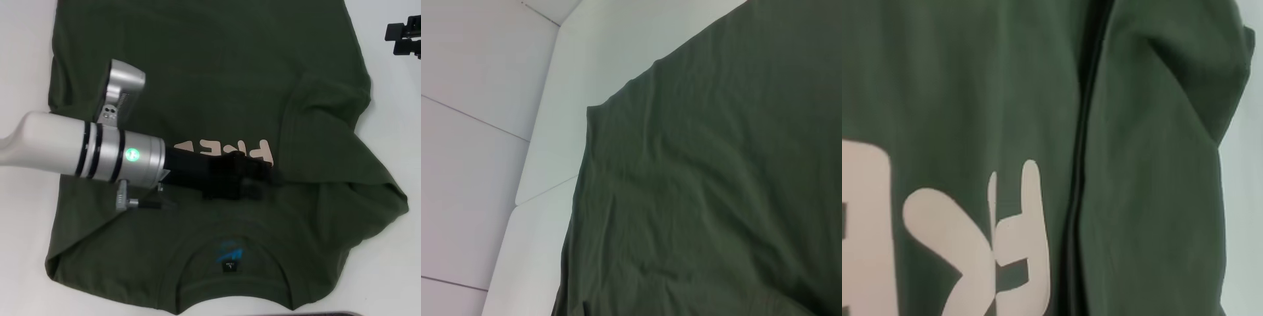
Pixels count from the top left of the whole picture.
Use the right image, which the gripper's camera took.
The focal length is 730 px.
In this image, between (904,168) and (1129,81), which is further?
(1129,81)

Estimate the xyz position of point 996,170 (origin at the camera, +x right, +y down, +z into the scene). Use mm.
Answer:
(-14, 3, 186)

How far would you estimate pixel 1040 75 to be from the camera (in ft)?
0.692

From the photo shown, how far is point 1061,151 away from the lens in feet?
0.732

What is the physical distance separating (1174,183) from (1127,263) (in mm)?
44

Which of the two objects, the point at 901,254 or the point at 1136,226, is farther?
the point at 1136,226

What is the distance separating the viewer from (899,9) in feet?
0.514

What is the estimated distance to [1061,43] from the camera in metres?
0.225

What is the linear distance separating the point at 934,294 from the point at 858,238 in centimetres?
2.8

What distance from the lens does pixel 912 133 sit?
157 millimetres

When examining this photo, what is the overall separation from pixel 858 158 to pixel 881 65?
2.1cm

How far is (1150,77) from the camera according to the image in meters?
0.278

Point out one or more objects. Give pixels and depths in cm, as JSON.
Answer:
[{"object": "folded sleeve", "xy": [1161, 170], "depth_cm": 27.5}, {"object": "lettering", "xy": [991, 278], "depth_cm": 17.9}]

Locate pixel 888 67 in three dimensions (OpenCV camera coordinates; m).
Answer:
(-0.033, -0.018, 0.151)

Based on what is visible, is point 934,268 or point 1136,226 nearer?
point 934,268

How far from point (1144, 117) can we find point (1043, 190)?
0.074 meters

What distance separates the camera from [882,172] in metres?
0.147

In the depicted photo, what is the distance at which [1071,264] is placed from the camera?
0.223m
